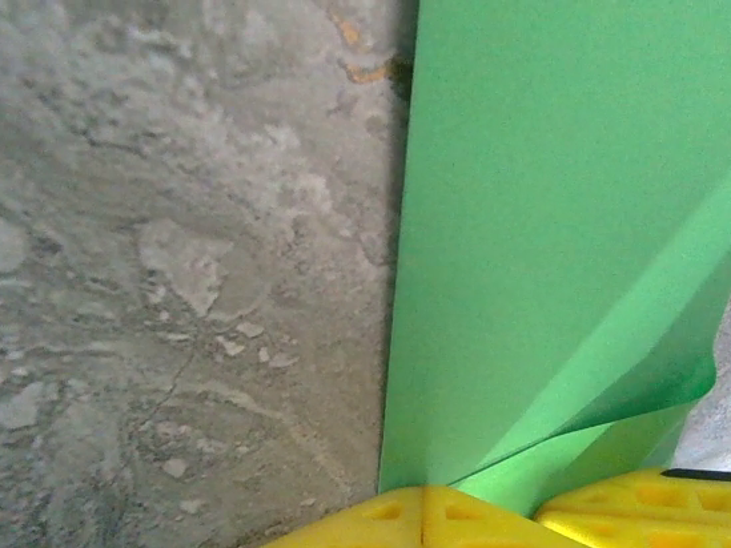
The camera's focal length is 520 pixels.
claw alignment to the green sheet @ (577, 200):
Right: 2.5 cm; up: 5.3 cm
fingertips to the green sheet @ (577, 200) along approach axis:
1.6 cm
